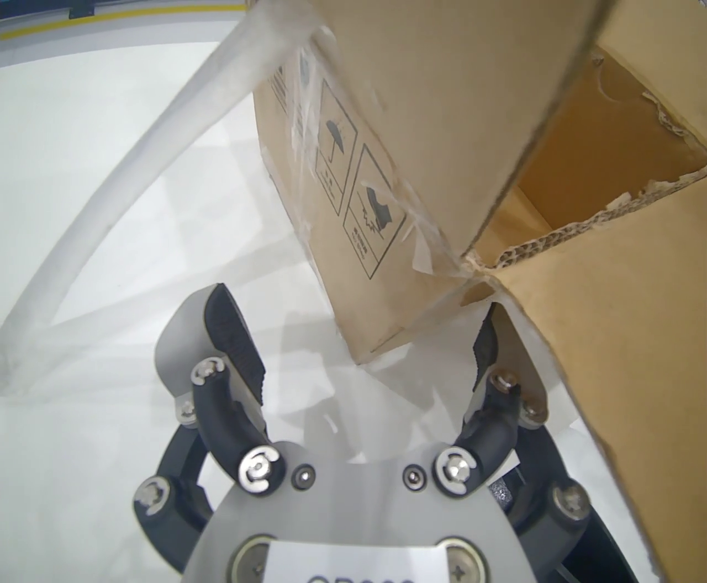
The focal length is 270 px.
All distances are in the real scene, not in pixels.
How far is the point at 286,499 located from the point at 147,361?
186mm

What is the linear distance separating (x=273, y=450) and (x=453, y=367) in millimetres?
200

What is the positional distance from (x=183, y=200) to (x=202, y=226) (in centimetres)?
3.5

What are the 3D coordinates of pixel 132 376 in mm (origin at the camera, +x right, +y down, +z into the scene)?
(-160, 60, 178)

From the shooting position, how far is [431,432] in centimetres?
20.7

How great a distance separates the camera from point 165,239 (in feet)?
0.730

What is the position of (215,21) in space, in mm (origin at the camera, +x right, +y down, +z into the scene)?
(-841, -1571, 1399)

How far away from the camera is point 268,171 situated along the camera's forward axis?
26.6 cm

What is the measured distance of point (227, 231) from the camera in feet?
0.782

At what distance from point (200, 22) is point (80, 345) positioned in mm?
2106

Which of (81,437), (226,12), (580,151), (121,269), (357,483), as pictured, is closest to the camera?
(357,483)

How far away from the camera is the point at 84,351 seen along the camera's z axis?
0.177 meters

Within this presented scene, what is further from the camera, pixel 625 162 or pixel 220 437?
pixel 625 162

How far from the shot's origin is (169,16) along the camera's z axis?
4.408 ft

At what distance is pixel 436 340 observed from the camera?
9.36 inches

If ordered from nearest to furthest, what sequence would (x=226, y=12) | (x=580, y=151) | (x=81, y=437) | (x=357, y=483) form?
1. (x=357, y=483)
2. (x=81, y=437)
3. (x=580, y=151)
4. (x=226, y=12)

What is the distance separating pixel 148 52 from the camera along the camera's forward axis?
305mm

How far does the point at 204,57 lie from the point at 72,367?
391mm

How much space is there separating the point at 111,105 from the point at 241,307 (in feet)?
0.927

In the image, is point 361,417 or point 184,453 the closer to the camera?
point 184,453

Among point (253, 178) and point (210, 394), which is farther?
point (253, 178)

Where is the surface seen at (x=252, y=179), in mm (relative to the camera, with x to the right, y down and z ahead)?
(-109, -115, 266)

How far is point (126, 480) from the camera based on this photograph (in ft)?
0.504
